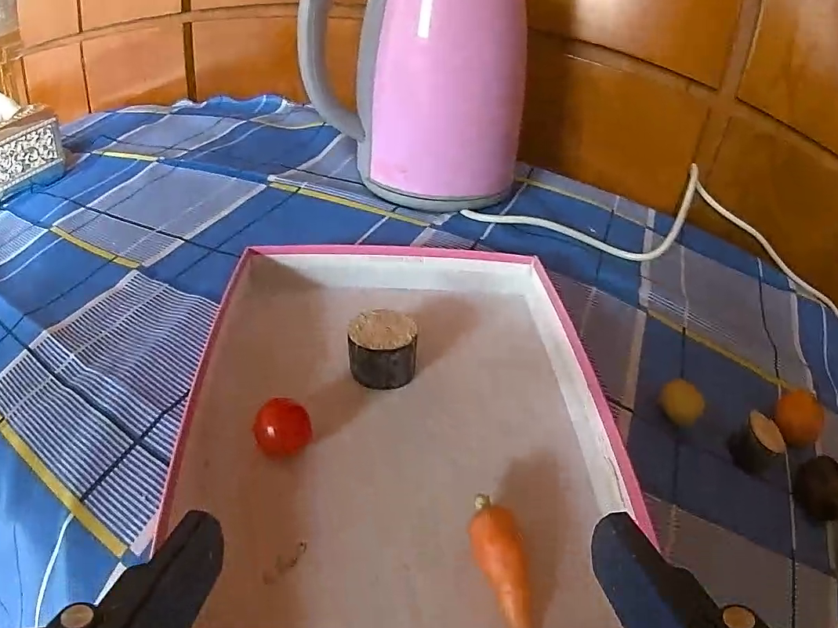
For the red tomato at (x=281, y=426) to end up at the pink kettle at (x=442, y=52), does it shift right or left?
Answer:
right
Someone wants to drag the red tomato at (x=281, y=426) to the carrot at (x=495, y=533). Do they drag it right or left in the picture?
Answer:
right
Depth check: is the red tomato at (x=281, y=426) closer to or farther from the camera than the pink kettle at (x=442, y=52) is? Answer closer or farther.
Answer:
closer
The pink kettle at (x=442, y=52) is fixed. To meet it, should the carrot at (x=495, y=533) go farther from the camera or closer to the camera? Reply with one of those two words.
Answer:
farther
